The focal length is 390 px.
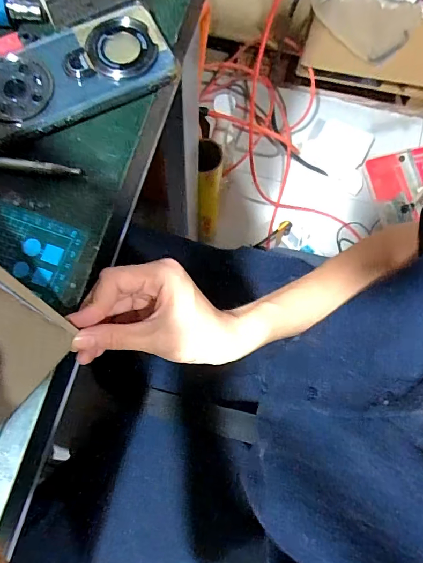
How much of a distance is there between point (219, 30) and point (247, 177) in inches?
16.55

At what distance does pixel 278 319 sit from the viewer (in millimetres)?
328

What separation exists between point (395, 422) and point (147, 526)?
0.34 m

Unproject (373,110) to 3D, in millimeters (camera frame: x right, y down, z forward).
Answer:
(484, -496, 1280)

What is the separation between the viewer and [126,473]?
0.43 m

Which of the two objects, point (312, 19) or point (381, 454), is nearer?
point (381, 454)

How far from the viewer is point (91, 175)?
32.1cm

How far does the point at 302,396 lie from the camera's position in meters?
0.31

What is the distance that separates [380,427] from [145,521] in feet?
1.06

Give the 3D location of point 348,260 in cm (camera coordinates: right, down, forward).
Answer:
(12.8, -1.6, 37.5)

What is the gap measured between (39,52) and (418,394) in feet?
1.23

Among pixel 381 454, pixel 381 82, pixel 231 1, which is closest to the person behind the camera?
pixel 381 454

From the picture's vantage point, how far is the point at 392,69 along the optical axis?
3.421 feet

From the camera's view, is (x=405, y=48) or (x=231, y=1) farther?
(x=231, y=1)

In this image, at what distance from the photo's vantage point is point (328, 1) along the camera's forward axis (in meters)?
0.93

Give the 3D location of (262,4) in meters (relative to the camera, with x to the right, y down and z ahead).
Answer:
(0.144, -0.780, 1.269)

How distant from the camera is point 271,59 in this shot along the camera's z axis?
1.20m

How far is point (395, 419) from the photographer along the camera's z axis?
0.21 m

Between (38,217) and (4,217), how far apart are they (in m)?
0.03

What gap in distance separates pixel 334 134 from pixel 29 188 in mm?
1158

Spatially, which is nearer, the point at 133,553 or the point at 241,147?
the point at 133,553

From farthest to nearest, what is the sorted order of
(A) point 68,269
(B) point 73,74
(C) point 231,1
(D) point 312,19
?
(C) point 231,1
(D) point 312,19
(B) point 73,74
(A) point 68,269

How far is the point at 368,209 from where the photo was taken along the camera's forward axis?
1.17 m
